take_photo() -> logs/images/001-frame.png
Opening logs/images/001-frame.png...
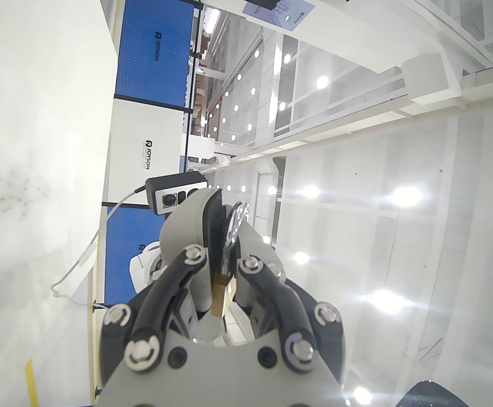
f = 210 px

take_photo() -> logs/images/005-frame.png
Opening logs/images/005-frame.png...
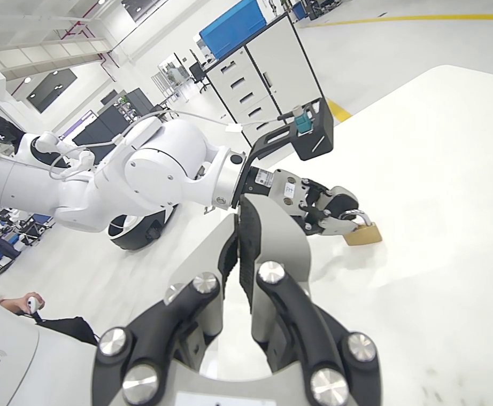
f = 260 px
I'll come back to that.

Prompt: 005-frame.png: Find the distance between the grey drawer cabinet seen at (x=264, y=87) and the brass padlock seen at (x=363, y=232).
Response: 191 cm.

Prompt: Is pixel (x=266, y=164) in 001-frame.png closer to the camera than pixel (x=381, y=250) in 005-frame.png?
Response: Nope.

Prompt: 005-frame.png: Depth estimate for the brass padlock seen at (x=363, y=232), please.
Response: 35 cm.

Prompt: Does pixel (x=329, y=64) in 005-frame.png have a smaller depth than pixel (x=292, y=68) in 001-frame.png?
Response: Yep.

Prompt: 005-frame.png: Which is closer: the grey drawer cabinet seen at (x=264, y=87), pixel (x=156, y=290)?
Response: Pixel (x=156, y=290).

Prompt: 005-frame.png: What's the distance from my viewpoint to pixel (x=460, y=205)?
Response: 32 cm.

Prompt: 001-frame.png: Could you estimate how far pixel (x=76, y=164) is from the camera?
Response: 35 cm.

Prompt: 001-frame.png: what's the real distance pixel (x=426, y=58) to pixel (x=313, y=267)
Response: 684 cm.

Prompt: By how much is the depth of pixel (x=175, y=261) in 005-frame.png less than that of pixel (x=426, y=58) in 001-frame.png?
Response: 166 cm.

